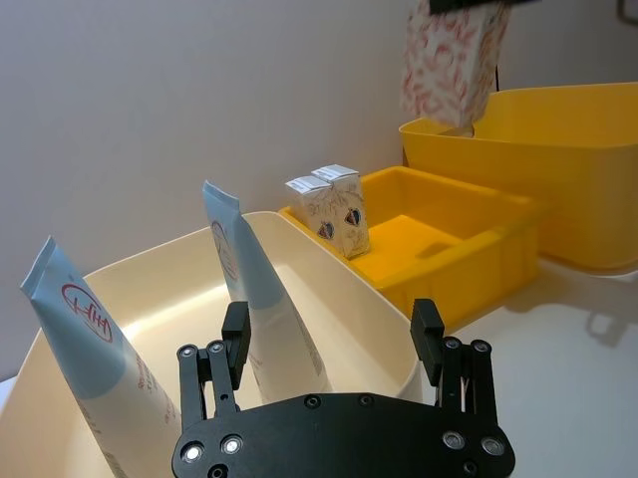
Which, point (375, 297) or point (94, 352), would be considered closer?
point (94, 352)

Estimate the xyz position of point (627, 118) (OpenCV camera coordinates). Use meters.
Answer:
(0.347, -0.138, 0.436)

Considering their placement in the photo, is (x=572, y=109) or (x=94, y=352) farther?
(x=572, y=109)

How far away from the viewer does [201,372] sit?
0.507 ft

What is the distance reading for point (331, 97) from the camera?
480 mm

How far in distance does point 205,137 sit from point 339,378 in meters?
0.30

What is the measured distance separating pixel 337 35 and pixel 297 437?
0.46 m

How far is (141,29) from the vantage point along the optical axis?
1.260 feet

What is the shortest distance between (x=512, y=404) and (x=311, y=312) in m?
0.20

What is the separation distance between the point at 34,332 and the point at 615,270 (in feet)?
1.92

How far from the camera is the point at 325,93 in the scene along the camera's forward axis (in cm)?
47.5

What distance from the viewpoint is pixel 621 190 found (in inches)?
11.67

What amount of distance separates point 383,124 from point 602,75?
1.359 ft

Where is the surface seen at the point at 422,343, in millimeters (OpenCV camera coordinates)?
(45, 44, 169)

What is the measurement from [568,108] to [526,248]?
27.7 centimetres

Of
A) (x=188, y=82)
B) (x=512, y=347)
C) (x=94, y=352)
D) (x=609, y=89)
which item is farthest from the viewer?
(x=609, y=89)

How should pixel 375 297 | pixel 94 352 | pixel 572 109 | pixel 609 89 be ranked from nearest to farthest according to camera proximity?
pixel 94 352, pixel 375 297, pixel 609 89, pixel 572 109

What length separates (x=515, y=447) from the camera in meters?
0.23

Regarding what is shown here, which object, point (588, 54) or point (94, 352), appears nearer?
point (94, 352)

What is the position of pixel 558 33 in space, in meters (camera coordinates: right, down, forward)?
(0.358, -0.309, 0.578)

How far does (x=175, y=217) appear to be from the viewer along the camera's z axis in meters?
0.45

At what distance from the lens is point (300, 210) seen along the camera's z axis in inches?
17.22

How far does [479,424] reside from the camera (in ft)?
0.38
